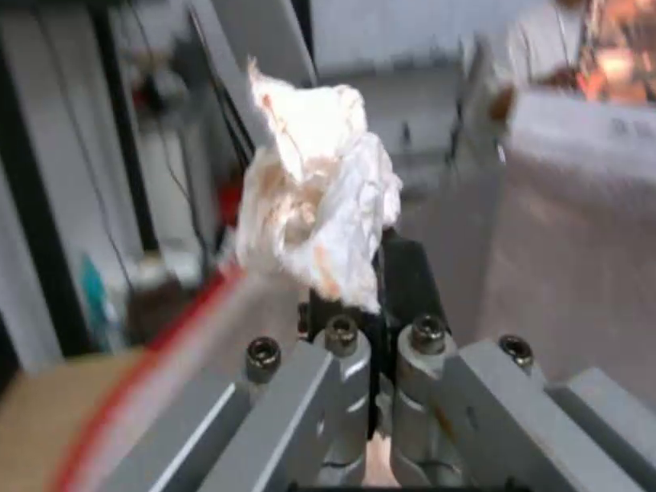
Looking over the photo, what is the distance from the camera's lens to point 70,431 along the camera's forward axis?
1.862 feet

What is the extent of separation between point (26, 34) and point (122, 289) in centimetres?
50.4

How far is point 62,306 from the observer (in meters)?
0.753

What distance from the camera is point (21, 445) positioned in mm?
552

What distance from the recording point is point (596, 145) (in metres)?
0.265

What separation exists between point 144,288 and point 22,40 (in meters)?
0.541

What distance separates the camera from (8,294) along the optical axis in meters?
0.729

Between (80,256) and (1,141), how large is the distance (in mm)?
363

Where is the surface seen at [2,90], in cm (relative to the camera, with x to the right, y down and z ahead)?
(-52.3, -18.7, 61.7)

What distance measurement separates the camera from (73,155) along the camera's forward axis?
3.072 feet

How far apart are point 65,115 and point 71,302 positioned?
36.5cm

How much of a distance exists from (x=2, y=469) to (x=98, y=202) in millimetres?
634

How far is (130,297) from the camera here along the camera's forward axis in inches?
42.51

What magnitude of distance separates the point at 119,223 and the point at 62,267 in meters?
0.458

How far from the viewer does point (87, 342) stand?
2.611 feet

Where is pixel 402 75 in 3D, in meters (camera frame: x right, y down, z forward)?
(0.506, -0.862, 2.614)

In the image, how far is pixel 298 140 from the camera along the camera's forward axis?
13.1cm

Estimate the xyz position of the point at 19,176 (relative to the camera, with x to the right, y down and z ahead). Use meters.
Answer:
(-0.525, -0.088, 0.658)
